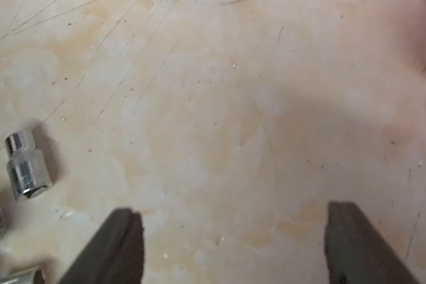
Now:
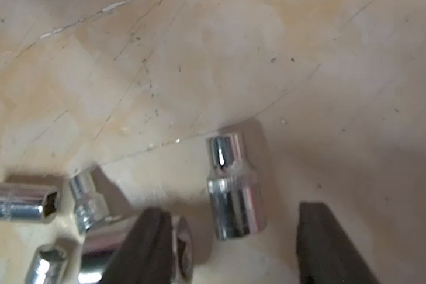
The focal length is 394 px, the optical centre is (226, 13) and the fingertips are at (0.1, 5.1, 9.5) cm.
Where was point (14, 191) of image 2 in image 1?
out of view
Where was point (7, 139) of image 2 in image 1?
out of view
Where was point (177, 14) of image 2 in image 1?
out of view
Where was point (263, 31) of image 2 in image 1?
[45, 66]
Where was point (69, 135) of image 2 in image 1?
out of view
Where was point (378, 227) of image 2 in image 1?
[127, 162]
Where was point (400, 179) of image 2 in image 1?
[137, 129]
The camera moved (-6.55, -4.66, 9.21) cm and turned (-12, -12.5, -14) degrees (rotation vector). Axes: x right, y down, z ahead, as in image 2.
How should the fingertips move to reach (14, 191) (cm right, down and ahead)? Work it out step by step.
Match in image 1: out of view, so can't triangulate
Depth ≈ 14.0 cm
Right of the camera ≈ -7.6 cm
Down from the camera ≈ 5.9 cm
Offset = (right, down, depth) − fingertips = (-7.6, 5.9, 14.0) − (0.1, 5.1, 9.5) = (-7.7, 0.8, 4.5) cm
Is that point where the fingertips would close? no
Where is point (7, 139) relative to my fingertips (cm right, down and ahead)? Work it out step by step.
Match in image 1: out of view, so can't triangulate
Depth ≈ 15.4 cm
Right of the camera ≈ -8.6 cm
Down from the camera ≈ 4.6 cm
Offset = (right, down, depth) − fingertips = (-8.6, 4.6, 15.4) − (0.1, 5.1, 9.5) = (-8.7, -0.5, 5.9) cm
Is that point where the fingertips would close? no
